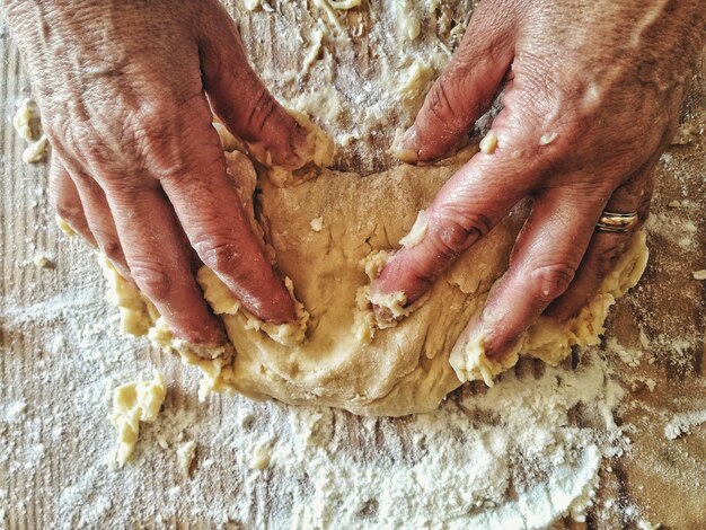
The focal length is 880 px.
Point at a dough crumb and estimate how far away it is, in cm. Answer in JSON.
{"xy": [134, 413], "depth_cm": 40.1}
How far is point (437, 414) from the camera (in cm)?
39.6
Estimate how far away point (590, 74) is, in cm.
31.5
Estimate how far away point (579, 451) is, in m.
0.388
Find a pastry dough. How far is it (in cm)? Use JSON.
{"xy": [343, 303], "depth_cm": 37.4}
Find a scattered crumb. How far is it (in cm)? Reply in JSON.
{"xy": [27, 121], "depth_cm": 43.1}
